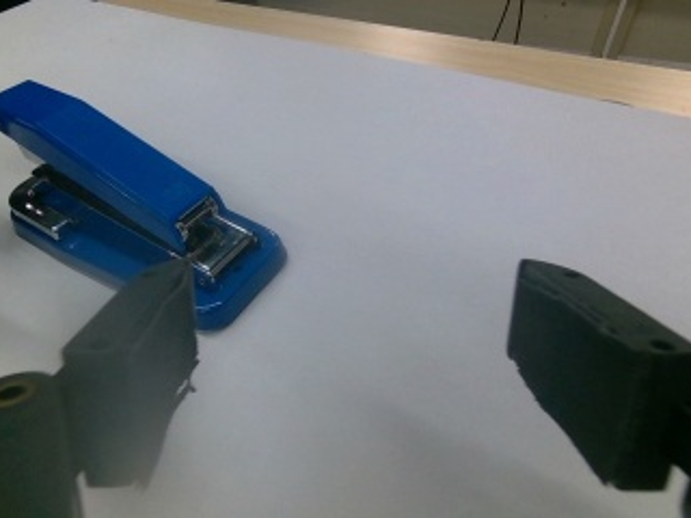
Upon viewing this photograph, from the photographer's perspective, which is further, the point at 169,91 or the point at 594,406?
the point at 169,91

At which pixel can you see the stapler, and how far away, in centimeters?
(122, 184), 16.1 centimeters

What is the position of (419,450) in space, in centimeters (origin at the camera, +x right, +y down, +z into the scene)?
(2.1, 5.4, 13.5)

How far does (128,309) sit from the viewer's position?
7.4 cm

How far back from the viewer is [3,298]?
18.2 cm

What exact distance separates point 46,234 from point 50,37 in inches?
11.56

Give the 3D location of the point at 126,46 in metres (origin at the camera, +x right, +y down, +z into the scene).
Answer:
(-0.174, -0.169, 0.359)

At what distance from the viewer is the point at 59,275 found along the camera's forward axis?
189mm

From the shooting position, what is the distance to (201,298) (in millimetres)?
163

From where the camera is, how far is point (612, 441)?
0.244 feet

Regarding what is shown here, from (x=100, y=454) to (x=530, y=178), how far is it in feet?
0.671

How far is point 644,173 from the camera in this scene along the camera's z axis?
0.708ft

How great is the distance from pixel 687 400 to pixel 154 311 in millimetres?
81

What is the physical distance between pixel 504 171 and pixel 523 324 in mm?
143

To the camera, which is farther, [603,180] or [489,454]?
[603,180]

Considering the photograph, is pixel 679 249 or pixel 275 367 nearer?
pixel 275 367

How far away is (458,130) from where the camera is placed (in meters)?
0.248

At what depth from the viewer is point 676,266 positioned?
0.584ft
